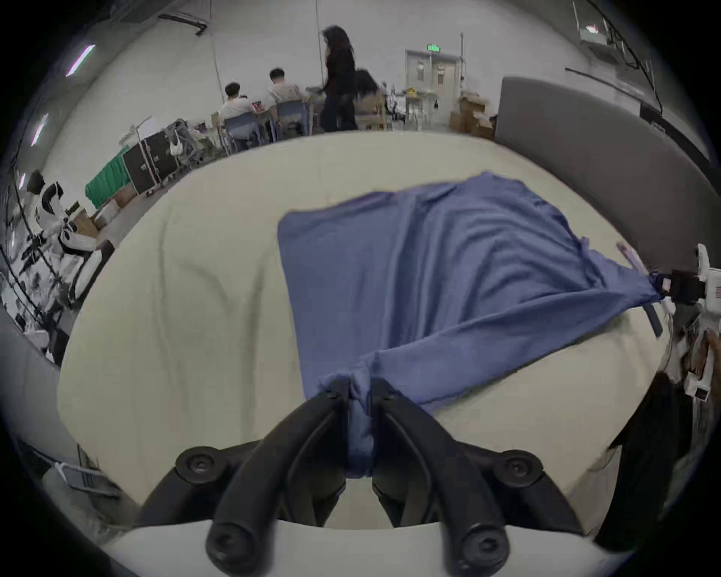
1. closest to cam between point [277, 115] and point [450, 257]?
point [450, 257]
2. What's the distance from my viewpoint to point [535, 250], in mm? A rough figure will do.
281
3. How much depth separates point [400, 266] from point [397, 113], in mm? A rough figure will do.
2996
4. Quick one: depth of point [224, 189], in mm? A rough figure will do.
565
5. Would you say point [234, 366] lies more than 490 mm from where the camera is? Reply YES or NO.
NO.
